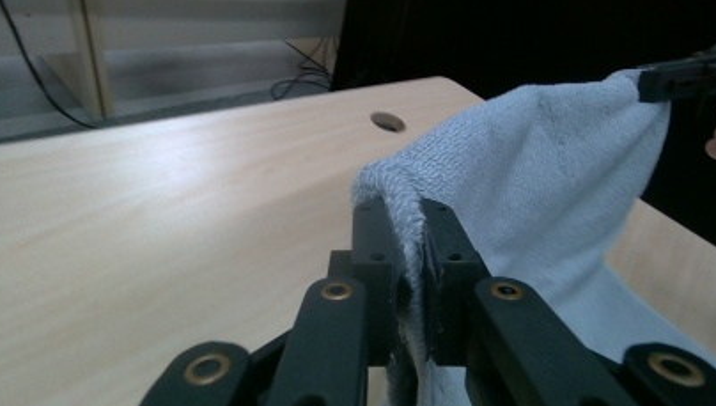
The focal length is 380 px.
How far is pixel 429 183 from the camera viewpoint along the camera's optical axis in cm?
12.9

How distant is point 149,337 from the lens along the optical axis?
22.8 centimetres

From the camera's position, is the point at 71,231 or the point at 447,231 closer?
the point at 447,231

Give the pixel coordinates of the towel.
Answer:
(555, 171)

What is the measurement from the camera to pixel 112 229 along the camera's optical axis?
276mm

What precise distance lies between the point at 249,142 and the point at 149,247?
159 millimetres

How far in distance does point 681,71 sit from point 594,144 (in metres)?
0.101

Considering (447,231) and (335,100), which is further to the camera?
(335,100)

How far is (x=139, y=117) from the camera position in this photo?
1413 mm

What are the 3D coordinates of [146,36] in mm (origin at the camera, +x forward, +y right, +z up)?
(1312, -724, 570)

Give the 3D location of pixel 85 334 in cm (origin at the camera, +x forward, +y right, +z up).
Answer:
(22.0, -15.6, -7.6)

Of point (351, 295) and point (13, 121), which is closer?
point (351, 295)

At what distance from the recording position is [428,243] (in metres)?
0.090

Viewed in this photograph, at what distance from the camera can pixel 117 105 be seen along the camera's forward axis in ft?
4.704

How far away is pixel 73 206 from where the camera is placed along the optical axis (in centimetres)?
28.1

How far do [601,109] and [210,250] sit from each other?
0.291 m

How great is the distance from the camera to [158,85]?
160.3 centimetres

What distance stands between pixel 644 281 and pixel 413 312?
0.438 meters
